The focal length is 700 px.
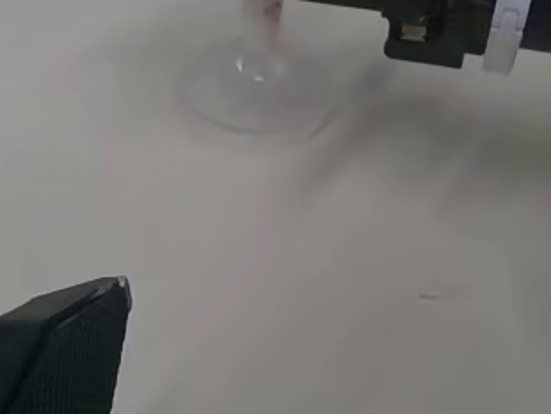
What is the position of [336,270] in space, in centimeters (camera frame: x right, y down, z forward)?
(2.2, 2.2, 24.1)

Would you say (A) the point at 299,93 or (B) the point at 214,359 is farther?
(A) the point at 299,93

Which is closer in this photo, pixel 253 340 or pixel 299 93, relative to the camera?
pixel 253 340

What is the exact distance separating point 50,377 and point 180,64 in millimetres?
256

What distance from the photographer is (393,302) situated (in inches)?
9.15

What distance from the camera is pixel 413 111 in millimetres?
310

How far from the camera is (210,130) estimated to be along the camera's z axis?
288mm

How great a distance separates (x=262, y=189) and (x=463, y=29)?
9.3 centimetres

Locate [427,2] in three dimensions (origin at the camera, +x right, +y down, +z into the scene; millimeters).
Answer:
(46, -62, 213)

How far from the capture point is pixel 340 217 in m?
0.26

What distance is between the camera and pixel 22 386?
6.8cm

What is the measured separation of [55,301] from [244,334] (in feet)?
0.44

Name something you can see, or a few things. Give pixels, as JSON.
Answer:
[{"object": "wine glass", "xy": [258, 73]}]

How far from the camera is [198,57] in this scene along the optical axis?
32.1 cm

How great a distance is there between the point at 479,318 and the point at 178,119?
5.66 inches

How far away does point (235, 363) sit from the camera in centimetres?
20.9

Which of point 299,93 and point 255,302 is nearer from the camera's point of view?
point 255,302

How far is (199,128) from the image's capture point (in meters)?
0.29
